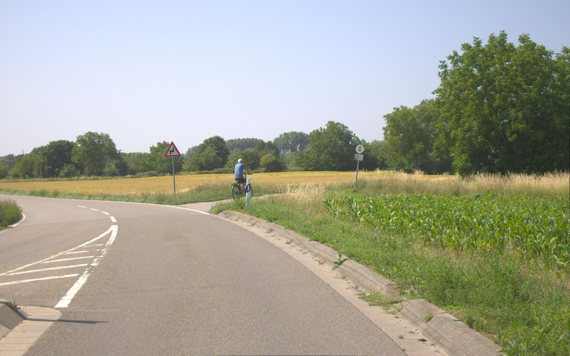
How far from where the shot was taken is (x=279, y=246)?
18.8 m

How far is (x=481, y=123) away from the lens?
68.1m

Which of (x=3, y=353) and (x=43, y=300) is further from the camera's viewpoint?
(x=43, y=300)

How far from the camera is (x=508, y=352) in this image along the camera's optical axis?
7.32 metres

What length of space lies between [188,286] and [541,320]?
5.14 metres

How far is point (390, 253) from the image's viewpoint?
49.3ft

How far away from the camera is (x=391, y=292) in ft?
37.1

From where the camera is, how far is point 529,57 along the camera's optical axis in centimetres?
6789

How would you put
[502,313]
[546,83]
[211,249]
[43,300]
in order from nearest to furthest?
[502,313] < [43,300] < [211,249] < [546,83]

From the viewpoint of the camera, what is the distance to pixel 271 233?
22469 millimetres

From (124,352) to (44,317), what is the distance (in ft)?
7.44

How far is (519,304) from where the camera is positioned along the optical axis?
9274 millimetres

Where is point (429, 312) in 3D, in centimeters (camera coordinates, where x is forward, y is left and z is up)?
(965, -139, -130)

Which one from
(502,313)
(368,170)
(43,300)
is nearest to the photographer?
(502,313)

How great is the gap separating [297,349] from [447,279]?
3.56 m

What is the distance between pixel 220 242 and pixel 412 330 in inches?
424

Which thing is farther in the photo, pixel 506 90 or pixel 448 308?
pixel 506 90

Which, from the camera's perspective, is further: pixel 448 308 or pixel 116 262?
pixel 116 262

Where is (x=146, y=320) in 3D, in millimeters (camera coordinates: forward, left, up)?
(9872, 1326, -1406)

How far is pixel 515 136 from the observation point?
71256 millimetres

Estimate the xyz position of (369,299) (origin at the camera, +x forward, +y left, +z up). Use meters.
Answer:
(11.40, -0.97, -1.40)

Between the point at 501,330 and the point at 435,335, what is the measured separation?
2.50 ft

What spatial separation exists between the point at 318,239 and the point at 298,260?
2341mm
